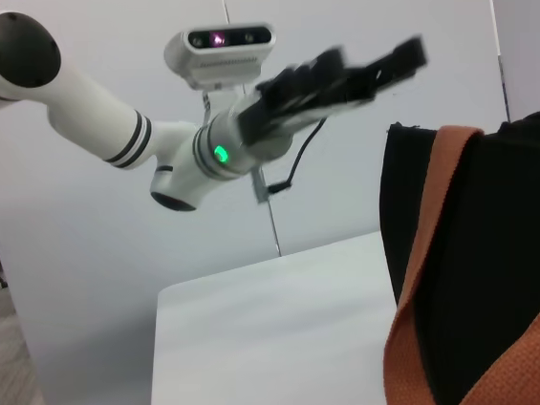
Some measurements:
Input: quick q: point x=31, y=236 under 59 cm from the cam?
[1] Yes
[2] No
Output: 2
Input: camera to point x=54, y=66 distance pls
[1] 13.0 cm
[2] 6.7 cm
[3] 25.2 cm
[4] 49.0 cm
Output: 4
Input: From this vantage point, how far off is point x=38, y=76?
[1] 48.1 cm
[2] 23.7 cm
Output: 1
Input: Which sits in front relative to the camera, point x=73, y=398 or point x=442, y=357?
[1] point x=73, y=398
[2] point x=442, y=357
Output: 2
